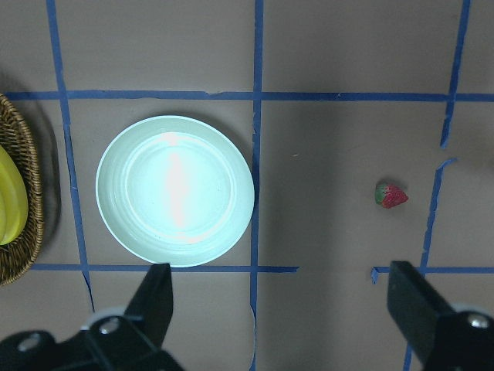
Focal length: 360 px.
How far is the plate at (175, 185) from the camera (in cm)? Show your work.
Actual size ≈ 19.6 cm
Edges: (96, 191), (253, 191)
Size in pixels = 253 − 96 = 157 px
Distance = focal length × actual size ÷ size in pixels = 360 × 19.6 ÷ 157 = 44.9 cm
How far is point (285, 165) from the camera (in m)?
0.465
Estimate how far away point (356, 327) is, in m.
0.536
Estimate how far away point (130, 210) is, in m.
0.472
